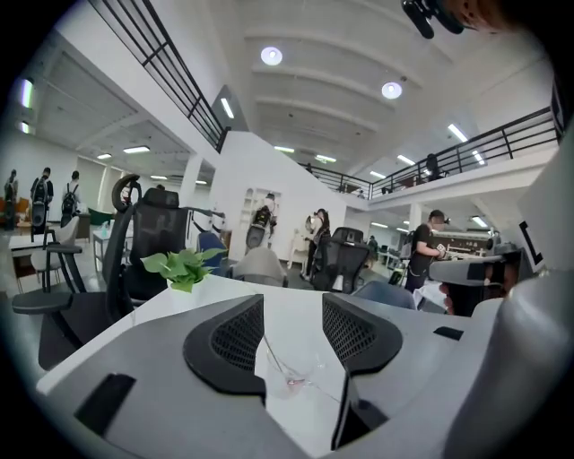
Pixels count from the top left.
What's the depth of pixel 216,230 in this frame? About 290 cm from the camera.
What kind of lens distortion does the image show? The image has a wide, fisheye-style distortion with dark, rounded corners.
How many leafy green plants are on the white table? There is one leafy green plant on the table.
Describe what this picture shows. A fisheye view past a gripper's two black, textured fingers shows a white table with a potted plant, office chairs around it, and several people standing in a large white room with railed upper levels.
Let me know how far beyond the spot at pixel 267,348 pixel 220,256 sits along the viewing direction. Roughly 120 cm farther from the camera.
